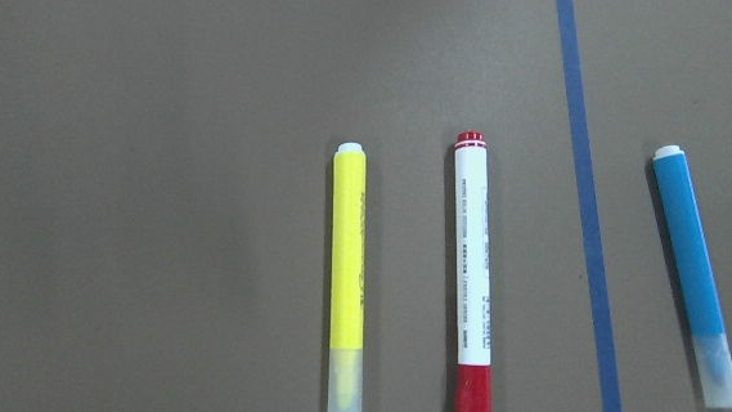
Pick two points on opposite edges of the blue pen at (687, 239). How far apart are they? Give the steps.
True span ≈ 13.7 cm
Endpoints: (667, 145), (723, 408)
Apparent span = √((723 - 667)² + (408 - 145)²) = 269 px
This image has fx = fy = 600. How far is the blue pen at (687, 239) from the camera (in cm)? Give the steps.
Distance = focal length × true span / apparent span = 600 × 13.7 / 269 = 30.6 cm
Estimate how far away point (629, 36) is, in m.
0.340
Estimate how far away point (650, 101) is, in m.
0.334
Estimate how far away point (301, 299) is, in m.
0.286
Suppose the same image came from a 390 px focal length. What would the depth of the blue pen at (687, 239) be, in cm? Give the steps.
Distance = focal length × true span / apparent span = 390 × 13.7 / 269 = 19.9 cm
